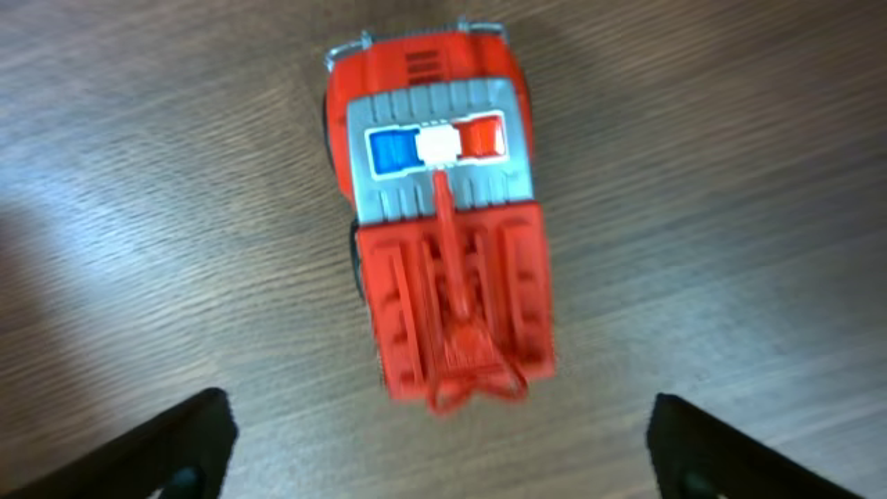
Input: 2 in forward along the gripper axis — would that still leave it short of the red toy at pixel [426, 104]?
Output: No.
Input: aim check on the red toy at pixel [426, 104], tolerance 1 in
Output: No.
